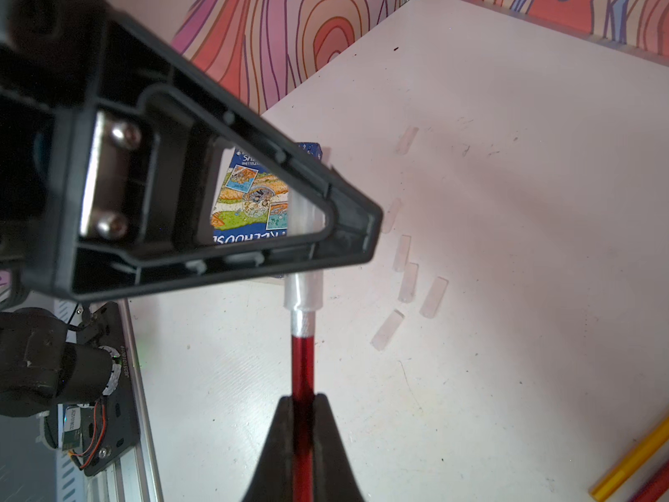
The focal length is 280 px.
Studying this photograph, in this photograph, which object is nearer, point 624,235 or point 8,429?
point 624,235

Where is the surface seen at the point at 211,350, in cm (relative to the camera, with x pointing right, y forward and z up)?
(-15.4, 33.4, -11.5)

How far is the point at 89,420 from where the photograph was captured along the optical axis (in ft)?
1.04

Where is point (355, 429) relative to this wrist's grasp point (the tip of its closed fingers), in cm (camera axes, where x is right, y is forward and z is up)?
(2.8, 17.5, -10.7)

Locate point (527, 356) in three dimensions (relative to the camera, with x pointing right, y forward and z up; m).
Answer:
(0.169, 0.269, -0.087)

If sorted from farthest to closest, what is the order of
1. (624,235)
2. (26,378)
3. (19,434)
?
(19,434)
(624,235)
(26,378)

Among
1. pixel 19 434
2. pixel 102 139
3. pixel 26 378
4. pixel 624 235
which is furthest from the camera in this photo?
pixel 19 434

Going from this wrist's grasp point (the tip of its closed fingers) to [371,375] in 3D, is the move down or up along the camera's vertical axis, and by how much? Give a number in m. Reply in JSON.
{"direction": "down", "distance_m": 0.066}

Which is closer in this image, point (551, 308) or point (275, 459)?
point (275, 459)

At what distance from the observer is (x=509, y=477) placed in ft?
0.78

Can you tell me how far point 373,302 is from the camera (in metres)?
0.32

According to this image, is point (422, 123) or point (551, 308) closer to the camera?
point (551, 308)

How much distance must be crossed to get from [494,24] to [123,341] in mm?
711

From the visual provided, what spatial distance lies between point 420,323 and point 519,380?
0.291 feet

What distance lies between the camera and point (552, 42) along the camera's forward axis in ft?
1.38

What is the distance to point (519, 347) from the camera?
0.27m

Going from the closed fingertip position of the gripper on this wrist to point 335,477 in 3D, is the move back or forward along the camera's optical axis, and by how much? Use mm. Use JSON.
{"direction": "back", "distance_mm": 32}

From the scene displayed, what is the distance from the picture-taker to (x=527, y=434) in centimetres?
24.5

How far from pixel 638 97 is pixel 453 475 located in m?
0.43

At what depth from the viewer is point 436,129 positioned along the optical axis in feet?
1.32

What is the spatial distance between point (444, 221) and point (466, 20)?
362 mm

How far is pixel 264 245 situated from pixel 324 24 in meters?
0.61

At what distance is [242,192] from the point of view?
390mm

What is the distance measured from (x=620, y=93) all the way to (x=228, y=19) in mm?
544

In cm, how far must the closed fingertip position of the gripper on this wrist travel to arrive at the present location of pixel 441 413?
21.5

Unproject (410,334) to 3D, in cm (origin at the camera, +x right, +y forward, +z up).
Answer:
(7.5, 29.6, -8.0)

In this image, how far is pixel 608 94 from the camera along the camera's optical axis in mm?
367
